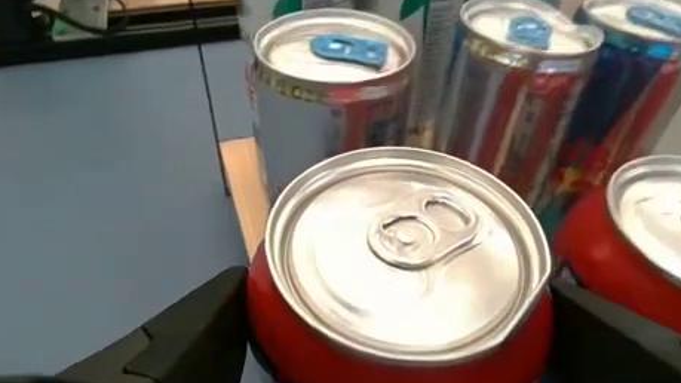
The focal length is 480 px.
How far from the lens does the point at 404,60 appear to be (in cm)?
15.8

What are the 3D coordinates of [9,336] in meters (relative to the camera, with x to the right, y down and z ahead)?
(-0.189, 0.083, 0.274)

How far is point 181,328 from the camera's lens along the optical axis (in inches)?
2.96

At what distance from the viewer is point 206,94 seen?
1.522 feet

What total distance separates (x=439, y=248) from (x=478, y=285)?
0.010 metres

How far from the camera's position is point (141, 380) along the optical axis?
0.060 meters

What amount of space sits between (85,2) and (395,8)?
408 millimetres

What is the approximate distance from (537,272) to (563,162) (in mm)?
139

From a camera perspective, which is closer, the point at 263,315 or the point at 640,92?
the point at 263,315

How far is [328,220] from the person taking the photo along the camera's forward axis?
95 mm

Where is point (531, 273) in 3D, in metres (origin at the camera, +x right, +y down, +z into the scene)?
(0.035, 0.015, 0.087)

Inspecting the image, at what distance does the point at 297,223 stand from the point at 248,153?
0.786 feet

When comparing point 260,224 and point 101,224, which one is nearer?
point 260,224

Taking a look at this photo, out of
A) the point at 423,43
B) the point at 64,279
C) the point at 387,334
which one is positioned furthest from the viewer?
the point at 64,279

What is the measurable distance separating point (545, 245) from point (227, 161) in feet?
0.836

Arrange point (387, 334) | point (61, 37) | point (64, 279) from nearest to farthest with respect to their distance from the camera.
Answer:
point (387, 334)
point (64, 279)
point (61, 37)

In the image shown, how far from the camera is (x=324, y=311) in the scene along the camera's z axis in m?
0.080

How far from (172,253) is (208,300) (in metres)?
0.252

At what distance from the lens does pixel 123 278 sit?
0.306m

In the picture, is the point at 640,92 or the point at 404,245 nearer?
the point at 404,245

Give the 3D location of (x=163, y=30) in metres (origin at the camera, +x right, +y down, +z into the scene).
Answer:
(-0.188, -0.171, 0.528)

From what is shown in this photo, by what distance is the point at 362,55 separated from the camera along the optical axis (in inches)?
6.15

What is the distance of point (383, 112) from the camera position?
0.505 ft
